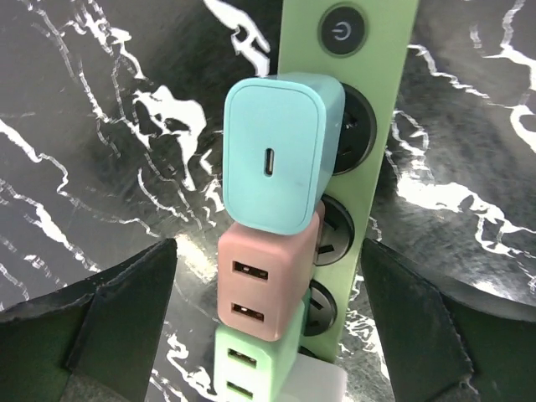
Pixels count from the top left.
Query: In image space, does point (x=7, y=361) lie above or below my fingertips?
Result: Below
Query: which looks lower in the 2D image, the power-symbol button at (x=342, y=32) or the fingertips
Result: The fingertips
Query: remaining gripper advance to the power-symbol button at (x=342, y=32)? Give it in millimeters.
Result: About 41mm
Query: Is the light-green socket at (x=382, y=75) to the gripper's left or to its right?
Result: Right
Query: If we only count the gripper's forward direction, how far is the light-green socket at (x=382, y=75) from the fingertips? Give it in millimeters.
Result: About 30mm
